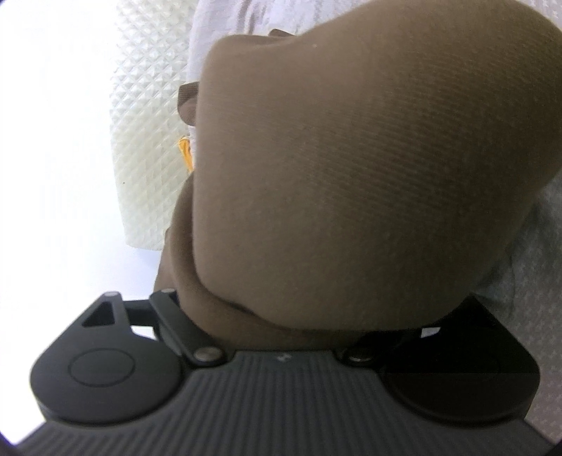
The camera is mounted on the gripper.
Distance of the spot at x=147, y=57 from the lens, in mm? That's 747 mm.
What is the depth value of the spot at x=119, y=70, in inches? The depth is 29 in.
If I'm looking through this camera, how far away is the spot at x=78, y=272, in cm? About 127 cm.
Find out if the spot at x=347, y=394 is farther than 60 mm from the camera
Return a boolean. false
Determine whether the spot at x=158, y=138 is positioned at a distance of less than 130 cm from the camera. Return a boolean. true
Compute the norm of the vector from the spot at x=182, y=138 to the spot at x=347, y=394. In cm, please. Looks like 105 cm.
